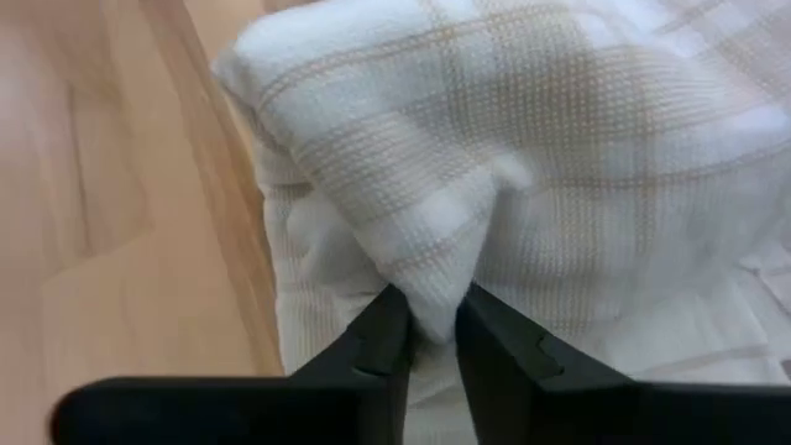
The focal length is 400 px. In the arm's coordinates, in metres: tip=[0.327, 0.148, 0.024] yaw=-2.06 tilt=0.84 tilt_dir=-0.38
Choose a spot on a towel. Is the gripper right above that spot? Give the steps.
Towel: at (425, 275)
Where the gripper would land: (435, 294)
Offset right in the image ≈ -0.002 m
Offset up in the image ≈ -0.001 m
Image right, in the arm's axes = (cos(yaw), sin(yaw)) = (cos(-2.06), sin(-2.06)) = (-0.470, -0.883)
Image up, in the arm's axes = (-sin(yaw), cos(yaw)) = (0.883, -0.470)
Move = offset right · image right + offset up · image up = -0.002 · (-0.470, -0.883) + (-0.001) · (0.883, -0.470) = (0.000, 0.002) m
New position = tip + move = (0.327, 0.148) + (0.000, 0.002) = (0.327, 0.150) m
Distance to move = √(0.000² + 0.002²) = 0.002 m
Lined up (within 0.02 m)? 0.002 < 0.02, so yes
